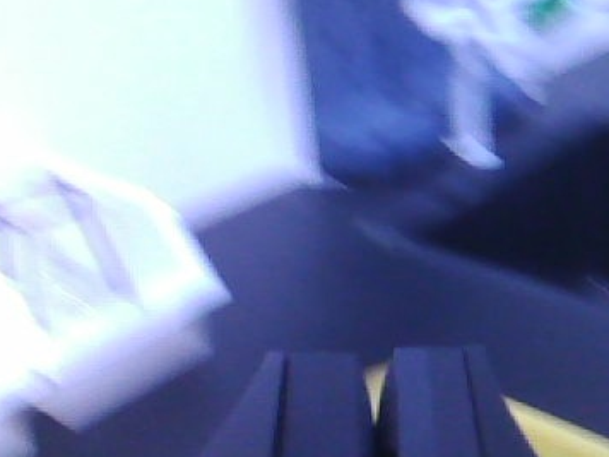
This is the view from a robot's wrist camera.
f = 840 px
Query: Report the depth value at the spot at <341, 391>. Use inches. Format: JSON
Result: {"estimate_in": 4.3}
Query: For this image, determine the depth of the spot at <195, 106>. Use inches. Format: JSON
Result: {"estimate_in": 37.8}
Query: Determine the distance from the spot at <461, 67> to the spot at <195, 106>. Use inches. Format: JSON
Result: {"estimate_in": 12.3}
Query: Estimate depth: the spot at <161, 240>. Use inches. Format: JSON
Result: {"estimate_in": 26.8}
